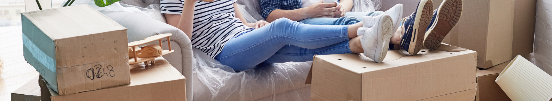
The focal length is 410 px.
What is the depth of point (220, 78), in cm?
248.9
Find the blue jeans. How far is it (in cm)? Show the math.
Position in the image: (283, 44)
Edges: (214, 56), (347, 35)
Size in the image = sqrt((347 - 214)**2 + (56 - 35)**2) = 135 px
Actual size ~ 77.4 cm
Depth = focal length * actual size / size in the image = 410 * 77.4 / 135 = 235.1 cm
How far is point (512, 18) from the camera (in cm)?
286.8
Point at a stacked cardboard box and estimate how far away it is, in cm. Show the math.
Position in the image: (76, 49)
Edges: (22, 26), (128, 67)
Size in the image = sqrt((128 - 22)**2 + (67 - 26)**2) = 114 px
Actual size ~ 42.8 cm
Depth = focal length * actual size / size in the image = 410 * 42.8 / 114 = 153.9 cm
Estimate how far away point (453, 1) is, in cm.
208.4
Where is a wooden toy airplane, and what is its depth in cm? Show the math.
Position in the image: (148, 49)
Edges: (129, 57), (170, 40)
Size in the image = sqrt((170 - 129)**2 + (57 - 40)**2) = 44 px
Actual size ~ 19.9 cm
Depth = focal length * actual size / size in the image = 410 * 19.9 / 44 = 185.4 cm
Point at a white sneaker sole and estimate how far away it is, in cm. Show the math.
Position in the image: (383, 37)
Edges: (379, 62), (387, 15)
Size in the image = sqrt((387 - 379)**2 + (62 - 15)**2) = 48 px
Actual size ~ 22.0 cm
Depth = focal length * actual size / size in the image = 410 * 22.0 / 48 = 187.9 cm
